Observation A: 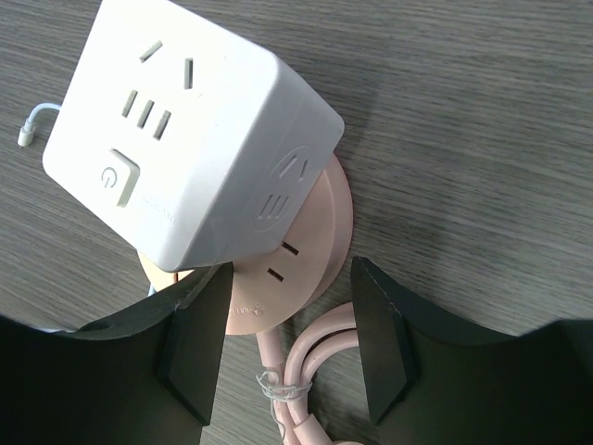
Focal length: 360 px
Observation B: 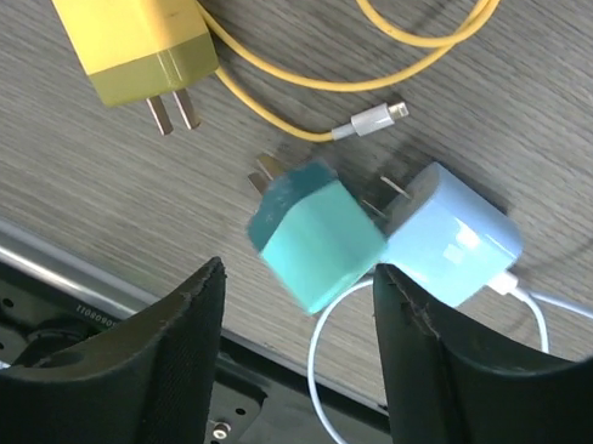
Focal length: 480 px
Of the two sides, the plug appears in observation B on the left.
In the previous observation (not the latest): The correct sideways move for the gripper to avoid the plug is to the right.
